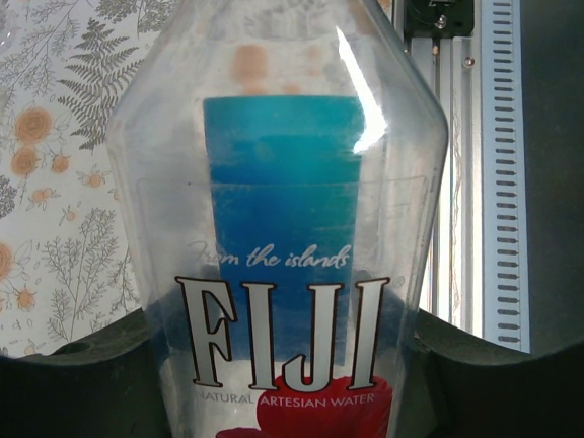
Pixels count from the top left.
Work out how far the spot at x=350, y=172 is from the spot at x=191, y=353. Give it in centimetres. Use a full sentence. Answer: The segment joining the spot at x=350, y=172 and the spot at x=191, y=353 has a length of 4.3 centimetres.
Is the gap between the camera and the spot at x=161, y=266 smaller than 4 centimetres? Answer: No.
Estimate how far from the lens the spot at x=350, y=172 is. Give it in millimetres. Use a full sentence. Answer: The estimated depth of the spot at x=350, y=172 from the camera is 61 millimetres.
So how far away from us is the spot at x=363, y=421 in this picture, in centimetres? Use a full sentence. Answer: The estimated depth of the spot at x=363, y=421 from the camera is 7.3 centimetres.
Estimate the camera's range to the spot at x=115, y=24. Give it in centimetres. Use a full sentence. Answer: The spot at x=115, y=24 has a depth from the camera of 43.7 centimetres.
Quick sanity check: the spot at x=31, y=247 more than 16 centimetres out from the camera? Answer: Yes.
